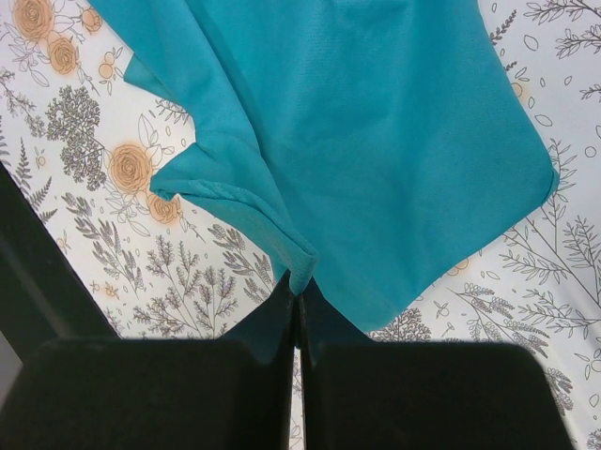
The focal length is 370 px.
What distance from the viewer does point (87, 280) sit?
32.7cm

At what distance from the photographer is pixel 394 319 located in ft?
0.85

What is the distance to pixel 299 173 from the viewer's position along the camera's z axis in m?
0.25

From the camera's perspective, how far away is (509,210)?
0.736 ft

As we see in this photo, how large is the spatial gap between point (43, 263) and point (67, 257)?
30 mm

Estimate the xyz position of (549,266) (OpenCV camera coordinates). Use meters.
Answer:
(0.156, 0.024, 0.229)

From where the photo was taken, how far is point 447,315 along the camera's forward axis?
0.25m

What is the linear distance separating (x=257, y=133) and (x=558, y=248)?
20.5cm

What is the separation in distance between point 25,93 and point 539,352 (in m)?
0.44

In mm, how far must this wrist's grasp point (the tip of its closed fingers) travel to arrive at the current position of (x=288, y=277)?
16

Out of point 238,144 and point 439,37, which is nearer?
point 439,37

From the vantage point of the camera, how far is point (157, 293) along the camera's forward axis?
31.0 cm

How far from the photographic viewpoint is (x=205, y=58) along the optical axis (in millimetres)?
242

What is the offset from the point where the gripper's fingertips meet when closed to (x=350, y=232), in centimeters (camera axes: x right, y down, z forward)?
(3.5, -1.7, 10.0)

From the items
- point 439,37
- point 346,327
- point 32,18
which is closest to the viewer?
point 346,327

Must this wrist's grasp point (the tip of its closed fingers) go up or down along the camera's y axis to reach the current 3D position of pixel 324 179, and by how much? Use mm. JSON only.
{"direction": "up", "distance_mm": 52}

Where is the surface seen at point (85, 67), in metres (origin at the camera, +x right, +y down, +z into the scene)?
(-0.171, -0.129, 0.290)

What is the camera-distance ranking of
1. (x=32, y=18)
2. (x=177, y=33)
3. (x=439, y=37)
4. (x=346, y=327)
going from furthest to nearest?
(x=32, y=18), (x=177, y=33), (x=439, y=37), (x=346, y=327)

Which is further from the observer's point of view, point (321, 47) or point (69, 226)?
point (69, 226)

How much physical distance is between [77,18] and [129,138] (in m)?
0.10

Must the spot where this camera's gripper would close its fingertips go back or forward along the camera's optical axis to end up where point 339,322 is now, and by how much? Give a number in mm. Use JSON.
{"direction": "back", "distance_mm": 58}

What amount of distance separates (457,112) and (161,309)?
26.9cm

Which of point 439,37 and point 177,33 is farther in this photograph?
point 177,33

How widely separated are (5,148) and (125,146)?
0.13 meters

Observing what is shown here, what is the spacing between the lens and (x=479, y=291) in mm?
242

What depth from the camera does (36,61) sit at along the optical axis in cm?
30.1

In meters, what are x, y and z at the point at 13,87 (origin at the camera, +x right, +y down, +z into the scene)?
(-0.246, -0.121, 0.312)
